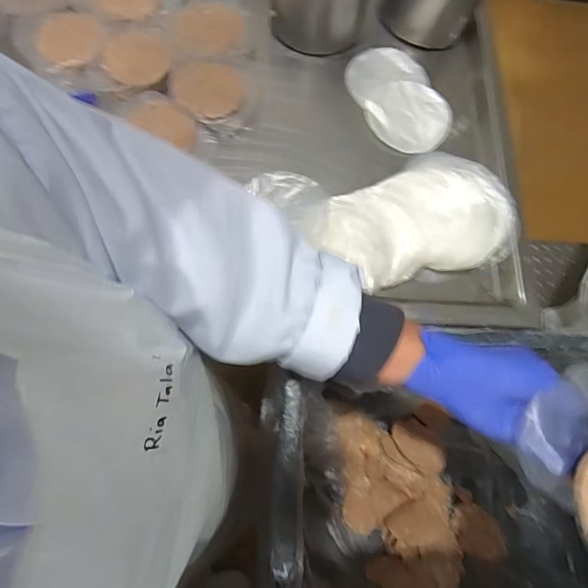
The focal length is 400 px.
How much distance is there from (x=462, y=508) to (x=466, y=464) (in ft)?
0.214

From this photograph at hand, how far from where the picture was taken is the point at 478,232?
502 millimetres

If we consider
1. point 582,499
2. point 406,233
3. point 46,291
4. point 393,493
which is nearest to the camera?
point 46,291

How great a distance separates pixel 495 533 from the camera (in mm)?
616

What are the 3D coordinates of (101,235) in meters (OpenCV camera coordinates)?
(-0.106, -0.032, 0.222)

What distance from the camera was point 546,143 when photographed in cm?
181.0

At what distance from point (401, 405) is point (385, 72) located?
521 mm

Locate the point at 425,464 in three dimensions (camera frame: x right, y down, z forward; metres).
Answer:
(0.182, 0.235, 0.557)

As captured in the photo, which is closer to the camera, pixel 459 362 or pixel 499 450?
pixel 459 362

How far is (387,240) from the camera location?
1.611 feet

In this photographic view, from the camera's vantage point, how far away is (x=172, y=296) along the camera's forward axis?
0.266 m

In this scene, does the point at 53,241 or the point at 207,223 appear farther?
the point at 207,223

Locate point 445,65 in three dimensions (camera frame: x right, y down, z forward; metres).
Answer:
(0.252, -0.382, 0.673)

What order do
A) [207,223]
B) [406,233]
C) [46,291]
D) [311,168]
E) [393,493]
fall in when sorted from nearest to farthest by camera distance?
[46,291]
[207,223]
[406,233]
[311,168]
[393,493]

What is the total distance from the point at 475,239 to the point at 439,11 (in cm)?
36.4

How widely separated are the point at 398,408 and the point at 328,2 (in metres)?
0.604

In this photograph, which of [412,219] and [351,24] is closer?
[412,219]

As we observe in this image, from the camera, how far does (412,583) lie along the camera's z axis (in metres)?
0.528

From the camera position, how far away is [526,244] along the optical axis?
117.8 cm

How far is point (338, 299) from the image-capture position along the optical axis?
0.303 m

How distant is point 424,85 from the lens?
24.01 inches

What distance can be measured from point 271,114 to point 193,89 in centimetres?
11.1

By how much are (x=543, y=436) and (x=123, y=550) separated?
0.968ft
